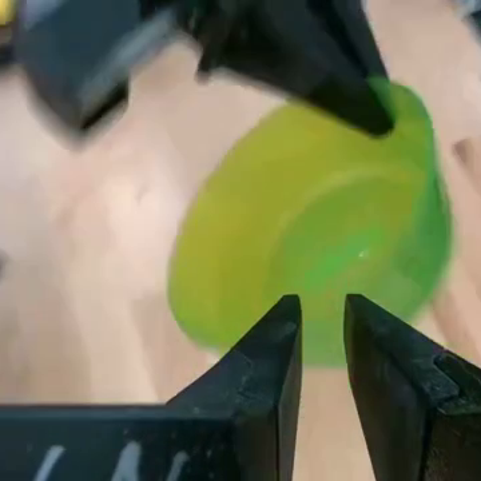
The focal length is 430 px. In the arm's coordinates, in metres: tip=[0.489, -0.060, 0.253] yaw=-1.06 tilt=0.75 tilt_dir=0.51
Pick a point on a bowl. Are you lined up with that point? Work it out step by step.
Bowl: at (315, 234)
Spot straight below the gripper: (301, 394)
Offset right in the image ~ 0.004 m
Offset up in the image ~ 0.058 m
Image right, in the arm's axes = (cos(yaw), sin(yaw)) = (cos(-1.06), sin(-1.06)) = (0.489, -0.872)
Image up, in the arm's axes = (-sin(yaw), cos(yaw)) = (0.872, 0.489)
Move = offset right * image right + offset up * image up = 0.004 * (0.489, -0.872) + 0.058 * (0.872, 0.489) = (0.053, 0.025) m
Goal = tip + move = (0.489, -0.060) + (0.053, 0.025) = (0.542, -0.035) m
Distance to move = sqrt(0.053**2 + 0.025**2) = 0.059 m
Lined up (within 0.02 m)? 0.059 >= 0.02, so no
